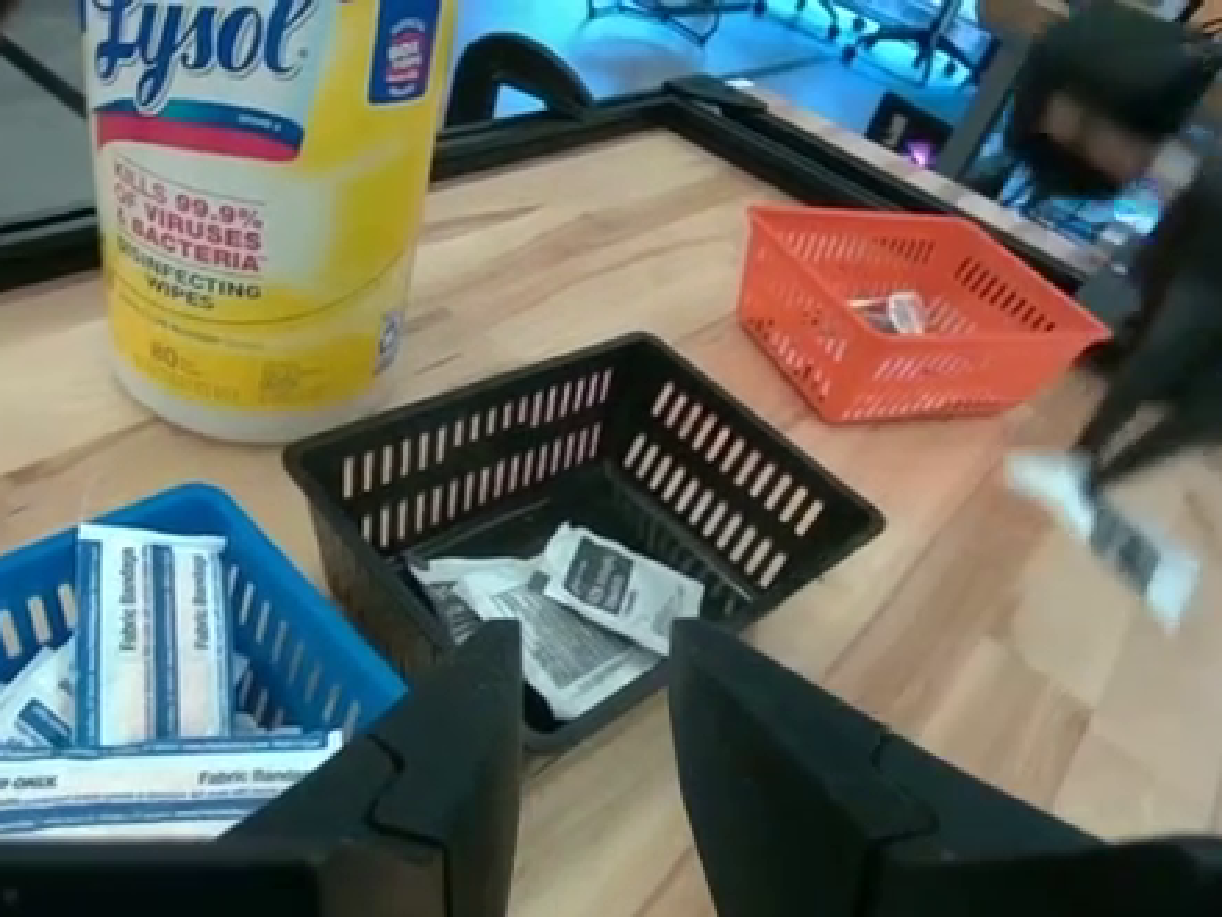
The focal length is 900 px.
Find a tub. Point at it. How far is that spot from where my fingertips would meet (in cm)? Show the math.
Where the fingertips would meet: at (603, 666), depth ≈ 11.0 cm
Tub: at (251, 195), depth ≈ 26.3 cm
Ahead = object depth - fingertip depth = 26.3 - 11.0 = 15.3 cm
Right of the fingertips ≈ -8.9 cm
Down from the fingertips ≈ -11.1 cm
Distance = sqrt(ahead^2 + right^2 + down^2) = sqrt(15.3^2 + (-8.9)^2 + (-11.1)^2) = 20.9 cm
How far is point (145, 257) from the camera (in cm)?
28.3
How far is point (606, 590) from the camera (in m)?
0.305
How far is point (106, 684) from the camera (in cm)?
20.4
